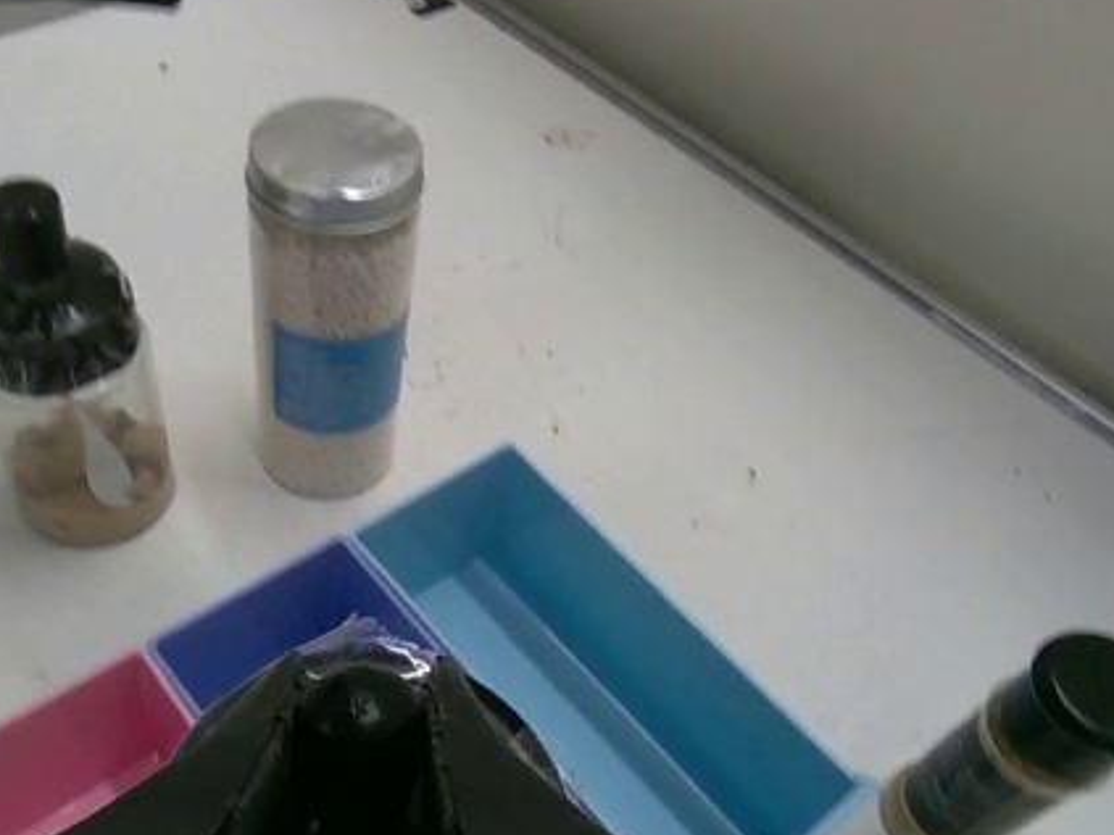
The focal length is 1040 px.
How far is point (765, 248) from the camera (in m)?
0.570
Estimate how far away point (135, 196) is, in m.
0.547
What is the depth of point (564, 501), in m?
0.361
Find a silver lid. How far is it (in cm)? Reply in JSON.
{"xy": [333, 161], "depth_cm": 33.1}
